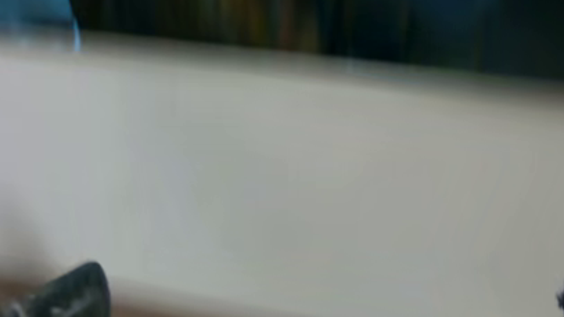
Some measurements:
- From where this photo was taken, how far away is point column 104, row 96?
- Close to 72.0 cm.
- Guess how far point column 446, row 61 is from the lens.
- The depth is 64.1 cm.
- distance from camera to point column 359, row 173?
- Point column 359, row 173 sits about 63.3 cm away.
